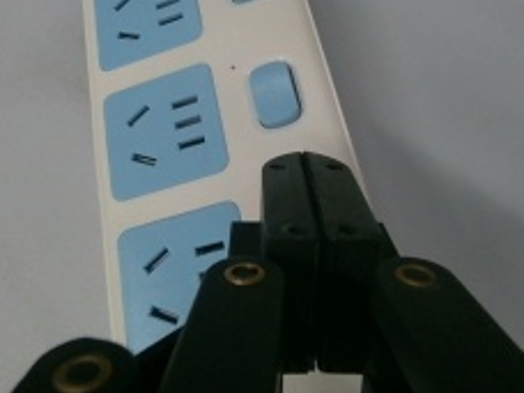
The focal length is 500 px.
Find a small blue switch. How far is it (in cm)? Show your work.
Position in the image: (272, 79)
Opposite edges: (255, 100), (295, 89)
Apparent size = √((295 − 255)² + (100 − 89)²) = 41 px
Real size ≈ 1.1 cm
Depth = focal length × real size ÷ apparent size = 500 × 1.1 ÷ 41 = 13.4 cm
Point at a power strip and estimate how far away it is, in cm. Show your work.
Position in the image: (214, 99)
Opposite edges: (97, 153), (330, 82)
Apparent size = √((330 − 97)² + (153 − 82)²) = 244 px
Real size ≈ 6.8 cm
Depth = focal length × real size ÷ apparent size = 500 × 6.8 ÷ 244 = 13.9 cm
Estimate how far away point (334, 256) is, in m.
0.073
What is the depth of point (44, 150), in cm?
18.4
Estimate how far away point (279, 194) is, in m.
0.086
